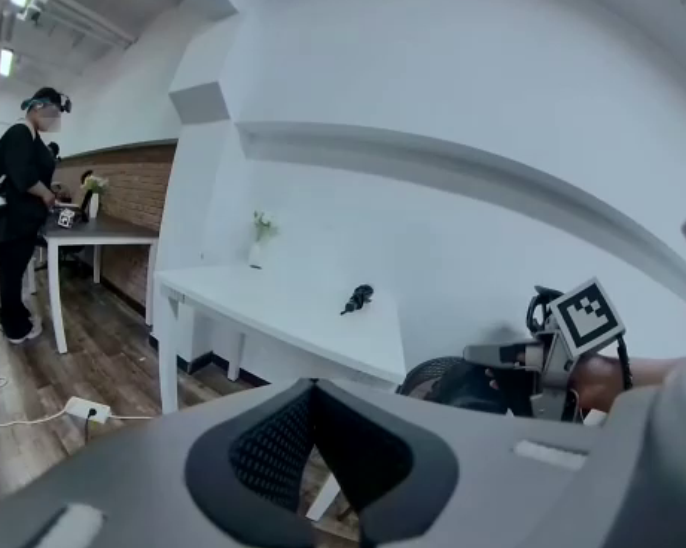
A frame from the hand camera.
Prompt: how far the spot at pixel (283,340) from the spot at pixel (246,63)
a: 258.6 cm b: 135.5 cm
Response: b: 135.5 cm

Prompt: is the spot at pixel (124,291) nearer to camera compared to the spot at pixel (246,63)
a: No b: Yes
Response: a: No

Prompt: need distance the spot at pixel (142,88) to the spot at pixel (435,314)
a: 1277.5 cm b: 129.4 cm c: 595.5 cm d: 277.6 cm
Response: d: 277.6 cm

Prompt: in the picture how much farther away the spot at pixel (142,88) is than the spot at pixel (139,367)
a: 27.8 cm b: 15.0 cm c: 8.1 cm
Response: b: 15.0 cm

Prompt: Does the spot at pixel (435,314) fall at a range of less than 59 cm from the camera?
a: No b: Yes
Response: a: No

